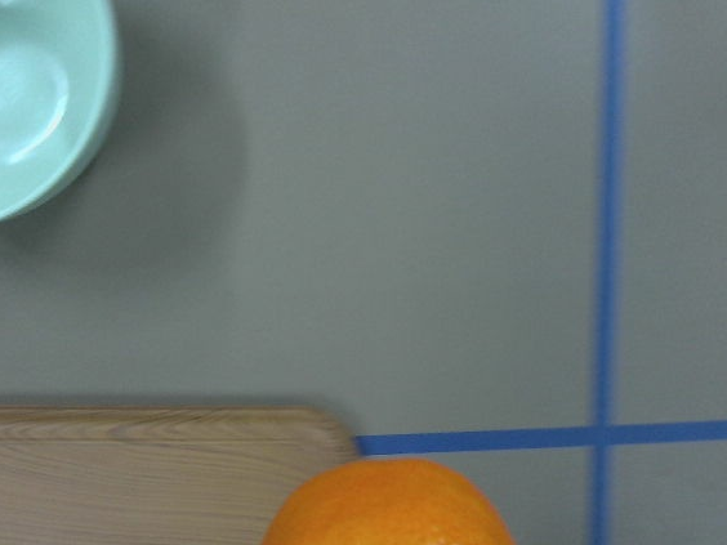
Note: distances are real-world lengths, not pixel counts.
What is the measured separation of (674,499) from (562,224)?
0.491ft

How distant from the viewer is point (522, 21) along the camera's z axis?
296 mm

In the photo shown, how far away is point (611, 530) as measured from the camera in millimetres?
302

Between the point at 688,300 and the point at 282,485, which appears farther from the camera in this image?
the point at 688,300

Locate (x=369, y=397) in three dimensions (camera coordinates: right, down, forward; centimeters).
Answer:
(0.3, 6.2, 29.5)

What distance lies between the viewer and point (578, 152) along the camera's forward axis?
0.981 ft

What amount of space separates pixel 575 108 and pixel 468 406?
0.511 ft

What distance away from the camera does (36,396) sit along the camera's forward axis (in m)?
0.286

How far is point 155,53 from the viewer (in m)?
0.287

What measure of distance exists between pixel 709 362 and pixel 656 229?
7.2 centimetres

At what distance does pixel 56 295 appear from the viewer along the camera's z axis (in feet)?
0.938

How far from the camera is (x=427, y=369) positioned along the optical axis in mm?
297

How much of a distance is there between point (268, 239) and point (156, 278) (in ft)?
0.190

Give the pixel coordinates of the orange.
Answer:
(389, 528)

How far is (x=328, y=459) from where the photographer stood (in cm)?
28.3

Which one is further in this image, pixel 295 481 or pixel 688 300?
pixel 688 300

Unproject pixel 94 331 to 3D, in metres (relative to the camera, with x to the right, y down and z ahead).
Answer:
(-0.131, 0.029, 0.287)
